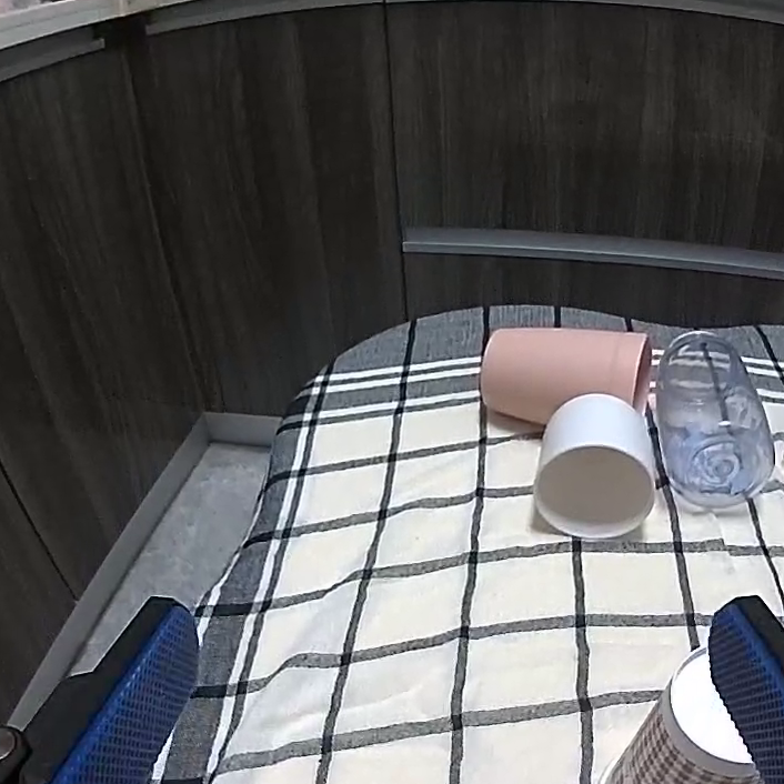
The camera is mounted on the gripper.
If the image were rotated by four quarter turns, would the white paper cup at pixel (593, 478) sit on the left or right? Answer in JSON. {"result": "right"}
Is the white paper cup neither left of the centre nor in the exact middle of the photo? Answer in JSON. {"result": "yes"}
